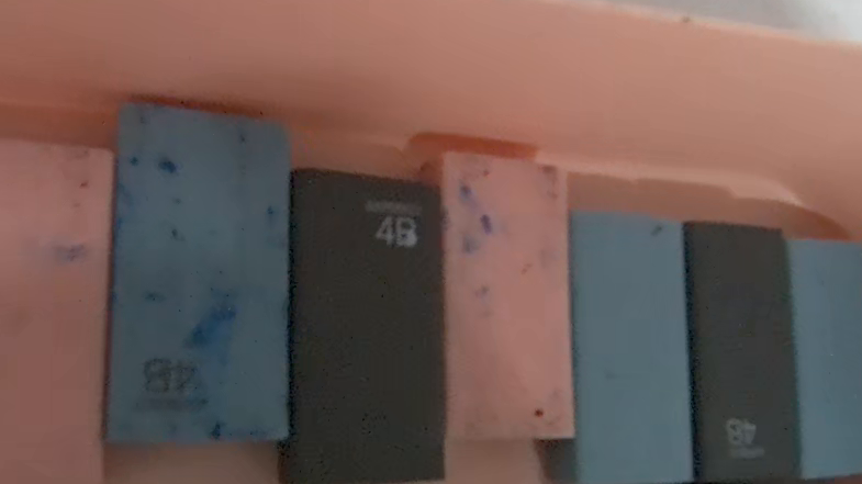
(1) Find the true width of the black eraser located at column 365, row 225.
Solution: 2.5 centimetres
(2) Along the viewing direction, how far away is the black eraser located at column 365, row 225?
A) 33.2 centimetres
B) 56.6 centimetres
C) 11.4 centimetres
D) 19.4 centimetres
Solution: C) 11.4 centimetres
